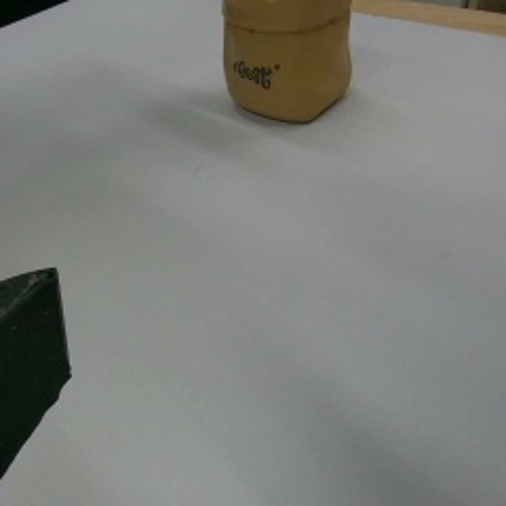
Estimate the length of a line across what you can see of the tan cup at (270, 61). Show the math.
Actual span ~ 7.9 cm
Edges: (224, 61), (348, 61)
Span in the image = 348 - 224 = 124 px
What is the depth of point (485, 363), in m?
0.16
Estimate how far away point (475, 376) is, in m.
0.16
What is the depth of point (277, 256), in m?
0.22
